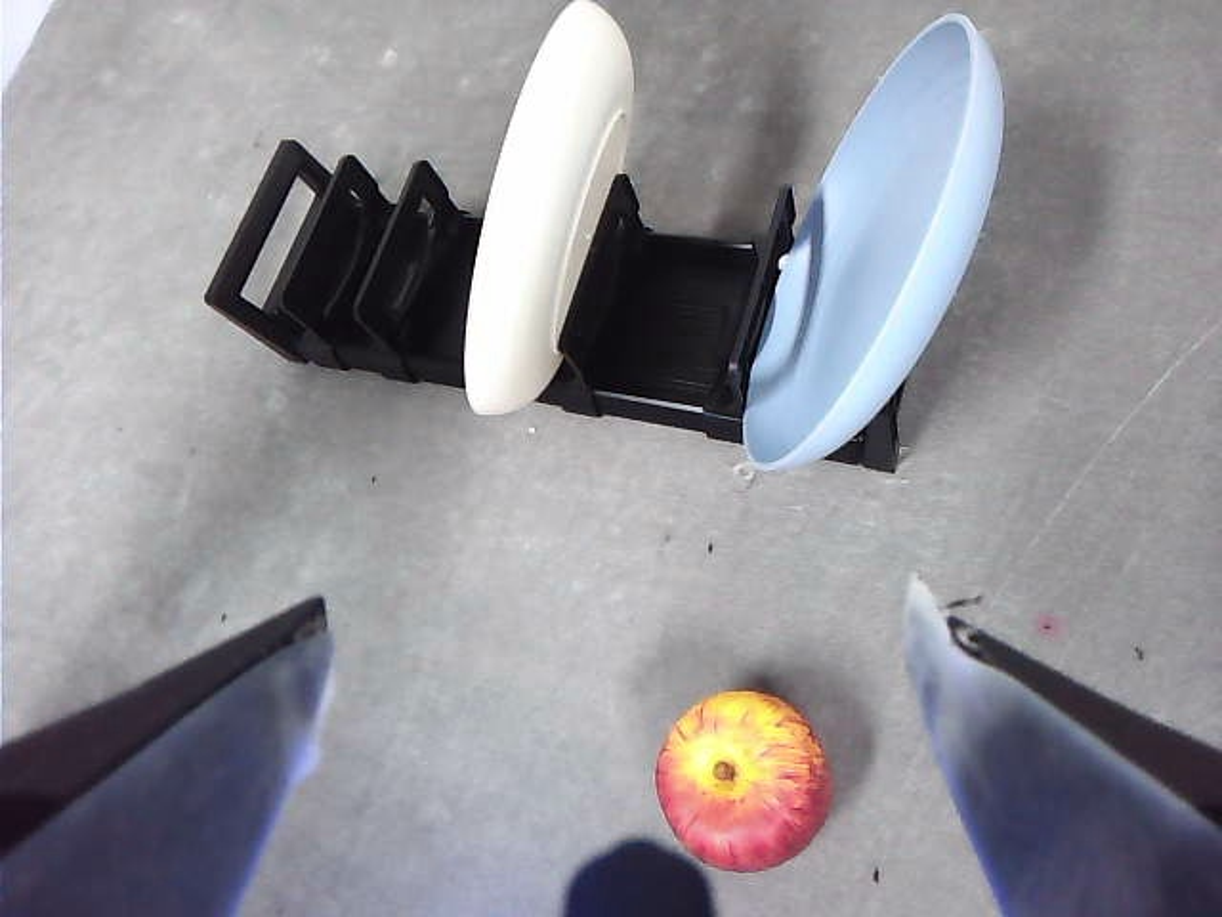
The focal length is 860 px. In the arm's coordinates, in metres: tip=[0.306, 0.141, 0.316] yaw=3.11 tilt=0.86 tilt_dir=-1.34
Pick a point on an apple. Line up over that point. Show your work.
Apple: pixel (743, 780)
Going straight down, the gripper lands at: (789, 775)
Error right in the picture ≈ -0.019 m
Error up in the picture ≈ -0.002 m
Picture right, in the arm's axes = (cos(yaw), sin(yaw)) = (cos(3.11), sin(3.11)) = (-1.000, 0.032)
Picture up, in the arm's axes = (-sin(yaw), cos(yaw)) = (-0.032, -1.000)
Move = error right · picture right + error up · picture up = -0.019 · (-1.000, 0.032) + (-0.002) · (-0.032, -1.000) = (0.019, 0.001) m
Target = tip + move = (0.306, 0.141) + (0.019, 0.001) = (0.325, 0.142) m
Distance to move = √(0.019² + 0.001²) = 0.019 m
Already lined up (within 0.02 m)? 0.019 < 0.02, so yes
